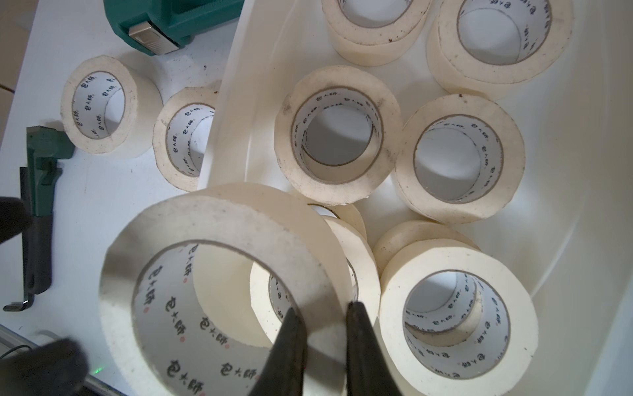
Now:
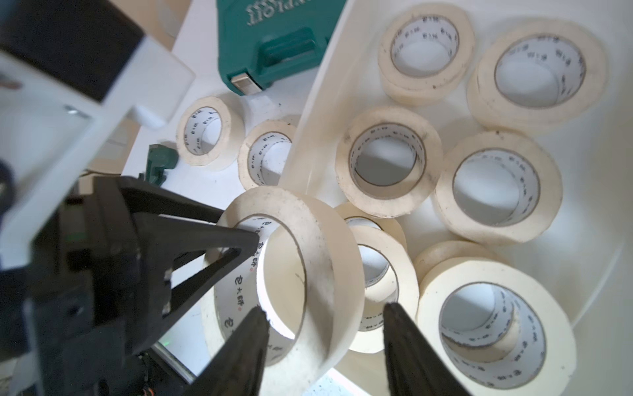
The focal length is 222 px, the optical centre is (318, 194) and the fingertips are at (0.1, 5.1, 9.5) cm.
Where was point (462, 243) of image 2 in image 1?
[424, 223]
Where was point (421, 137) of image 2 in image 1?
[376, 104]
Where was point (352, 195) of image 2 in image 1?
[298, 182]
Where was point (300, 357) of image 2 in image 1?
out of view
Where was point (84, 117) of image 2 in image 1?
out of view
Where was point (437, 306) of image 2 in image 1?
[401, 302]
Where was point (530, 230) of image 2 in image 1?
[493, 204]
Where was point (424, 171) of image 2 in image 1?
[382, 146]
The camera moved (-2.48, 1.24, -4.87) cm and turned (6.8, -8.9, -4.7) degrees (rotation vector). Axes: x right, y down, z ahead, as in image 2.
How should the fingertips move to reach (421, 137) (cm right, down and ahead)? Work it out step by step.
In image 1: (376, 104)
Lens distortion: small
Corrected for the turn = (376, 104) rotated by (-6.8, 8.9, 4.7) degrees = (418, 136)
Shift in x = 418 − 421 = -3 px, too small to triangulate
Depth ≈ 23.6 cm
Right of the camera ≈ 10.9 cm
Down from the camera ≈ -5.6 cm
Offset = (right, down, depth) − fingertips = (10.9, -5.6, 23.6) − (0.1, 5.1, 9.5) = (10.8, -10.7, 14.1) cm
Between the fingers? no
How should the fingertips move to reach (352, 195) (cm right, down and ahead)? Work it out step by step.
In image 1: (298, 182)
Lens distortion: small
Corrected for the turn = (298, 182) rotated by (-6.8, 8.9, 4.7) degrees = (333, 208)
Shift in x = 333 − 352 = -19 px
Pixels from centre = 333 − 318 = 15 px
Depth = (focal length × move right − pixels from centre × move ahead) ÷ shift = (222 × (-2.48) − 15 × (-4.87)) ÷ (-19) = (-550.56 − (-73.05)) ÷ (-19) = -477.51 ÷ (-19) = 25.1 cm
Right of the camera = (x − centre x) × depth ÷ focal length = (352 − 318) × 25.1 ÷ 222 = 3.8 cm
Down from the camera = (y − centre y) × depth ÷ focal length = (195 − 194) × 25.1 ÷ 222 = 0.1 cm
Offset = (right, down, depth) − fingertips = (3.8, 0.1, 25.1) − (0.1, 5.1, 9.5) = (3.7, -5.0, 15.6) cm
Between the fingers? no
